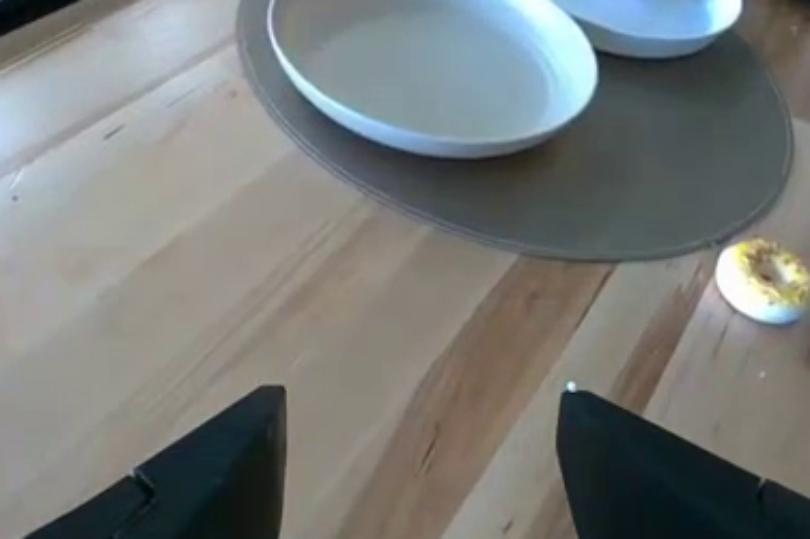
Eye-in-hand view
Along the gripper's forward direction, how far do the fingertips have left to the round white plate at <434, 52> (cm)?
Answer:
approximately 38.1 cm
What is the remaining forward travel for the fingers to reach the yellow donut at <763, 277> (cm)?
Answer:
approximately 24.6 cm
How far should you strafe to line up with the yellow donut at <763, 277> (cm)?
Answer:
19.1 cm right
